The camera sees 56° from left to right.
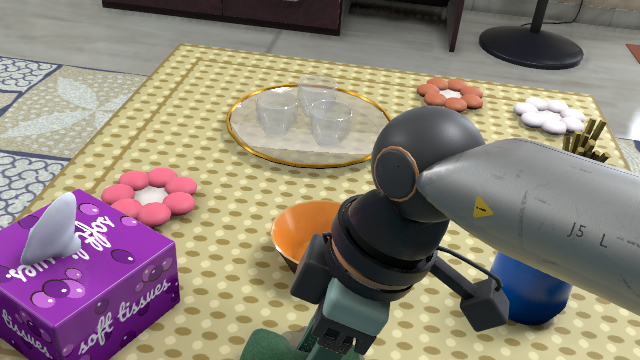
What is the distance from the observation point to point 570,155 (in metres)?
0.291

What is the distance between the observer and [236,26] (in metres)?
2.351

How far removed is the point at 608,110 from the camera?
196.4 centimetres

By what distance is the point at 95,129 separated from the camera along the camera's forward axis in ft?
5.359

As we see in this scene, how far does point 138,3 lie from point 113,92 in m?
0.703

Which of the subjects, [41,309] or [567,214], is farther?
[41,309]

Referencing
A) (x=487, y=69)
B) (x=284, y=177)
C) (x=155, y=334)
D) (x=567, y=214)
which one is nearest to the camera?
(x=567, y=214)

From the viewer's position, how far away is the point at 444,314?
0.579 meters

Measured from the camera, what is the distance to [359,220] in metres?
0.358

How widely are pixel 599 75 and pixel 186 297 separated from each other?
2.048m

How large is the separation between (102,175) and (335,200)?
282 millimetres

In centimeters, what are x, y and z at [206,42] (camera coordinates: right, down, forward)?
(-41.3, -50.0, 219.8)

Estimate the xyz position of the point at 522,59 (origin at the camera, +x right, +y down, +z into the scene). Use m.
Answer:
(0.742, -0.442, 2.215)

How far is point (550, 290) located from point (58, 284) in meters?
0.417

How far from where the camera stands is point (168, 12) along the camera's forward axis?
2.388 metres

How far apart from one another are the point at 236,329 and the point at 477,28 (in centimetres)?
224.5

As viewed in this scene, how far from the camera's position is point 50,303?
459 mm

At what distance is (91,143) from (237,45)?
1.477 m

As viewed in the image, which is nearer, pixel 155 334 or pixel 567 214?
pixel 567 214

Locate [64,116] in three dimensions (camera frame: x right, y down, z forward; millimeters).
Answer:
(-710, -176, 1679)

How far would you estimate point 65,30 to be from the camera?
7.213ft

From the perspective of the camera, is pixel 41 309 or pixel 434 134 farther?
pixel 41 309

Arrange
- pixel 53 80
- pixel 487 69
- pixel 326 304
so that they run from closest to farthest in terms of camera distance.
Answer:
pixel 326 304 < pixel 53 80 < pixel 487 69
